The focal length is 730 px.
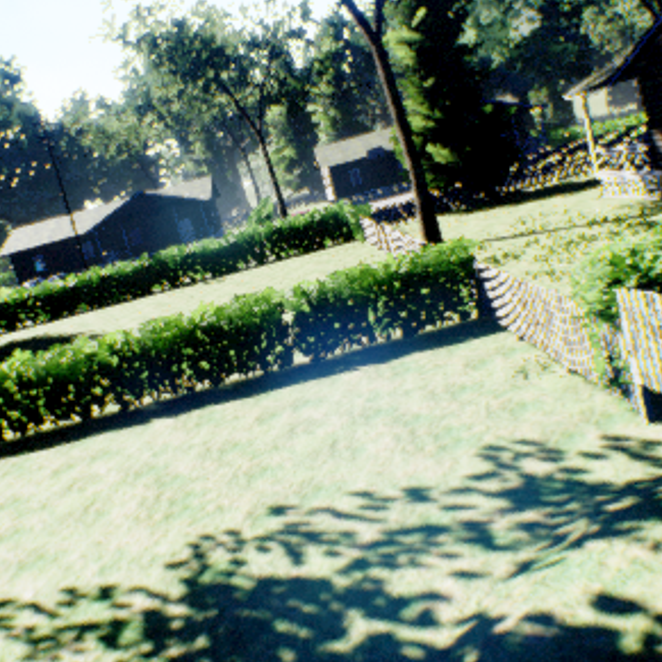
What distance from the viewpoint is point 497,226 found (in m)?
31.4

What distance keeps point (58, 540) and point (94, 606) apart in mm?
2401

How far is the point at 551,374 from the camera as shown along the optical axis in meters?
12.3

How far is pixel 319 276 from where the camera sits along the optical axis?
99.4ft

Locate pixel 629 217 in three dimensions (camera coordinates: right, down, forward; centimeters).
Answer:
(973, -384, 2493)

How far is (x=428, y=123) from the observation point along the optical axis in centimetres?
3905

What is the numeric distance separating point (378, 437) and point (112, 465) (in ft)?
16.7

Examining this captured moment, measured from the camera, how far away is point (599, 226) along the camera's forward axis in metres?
24.9

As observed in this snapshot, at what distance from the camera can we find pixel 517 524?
26.5ft

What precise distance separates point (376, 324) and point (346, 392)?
3.75 m

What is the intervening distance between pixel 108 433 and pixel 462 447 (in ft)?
26.9

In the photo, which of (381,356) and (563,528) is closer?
(563,528)

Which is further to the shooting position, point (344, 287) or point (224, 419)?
point (344, 287)

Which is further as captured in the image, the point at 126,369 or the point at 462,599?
the point at 126,369

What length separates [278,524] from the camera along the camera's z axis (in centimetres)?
937

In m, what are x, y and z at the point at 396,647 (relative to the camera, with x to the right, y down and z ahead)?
(0.54, 2.74, 6.61)

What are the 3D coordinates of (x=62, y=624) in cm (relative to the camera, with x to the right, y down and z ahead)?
(-307, 330, 820)

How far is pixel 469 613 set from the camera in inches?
268

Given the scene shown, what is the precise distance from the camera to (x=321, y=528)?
9003 millimetres

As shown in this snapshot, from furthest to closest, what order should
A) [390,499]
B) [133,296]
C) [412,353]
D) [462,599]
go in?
[133,296], [412,353], [390,499], [462,599]

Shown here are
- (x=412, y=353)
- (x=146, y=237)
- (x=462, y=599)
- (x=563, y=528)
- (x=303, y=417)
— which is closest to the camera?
(x=462, y=599)

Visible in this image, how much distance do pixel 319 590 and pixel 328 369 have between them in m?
8.38

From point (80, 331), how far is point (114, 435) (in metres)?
19.3
